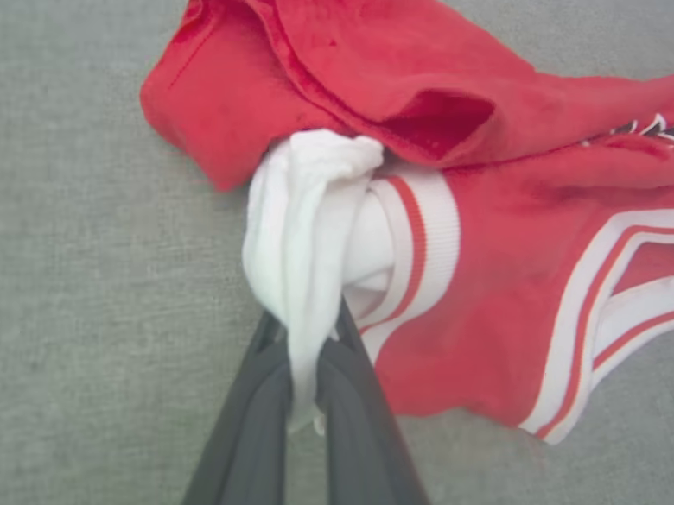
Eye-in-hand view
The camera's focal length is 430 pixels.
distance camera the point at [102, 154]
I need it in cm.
Somewhere near 17.0 centimeters.
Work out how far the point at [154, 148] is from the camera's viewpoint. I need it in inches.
It's 6.9 inches away.
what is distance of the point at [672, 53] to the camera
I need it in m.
That's 0.277 meters.
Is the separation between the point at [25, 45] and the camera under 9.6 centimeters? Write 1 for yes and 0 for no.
0
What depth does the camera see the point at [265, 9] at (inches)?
Looks like 5.5 inches.
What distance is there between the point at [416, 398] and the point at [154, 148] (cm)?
approx 14.4 centimeters
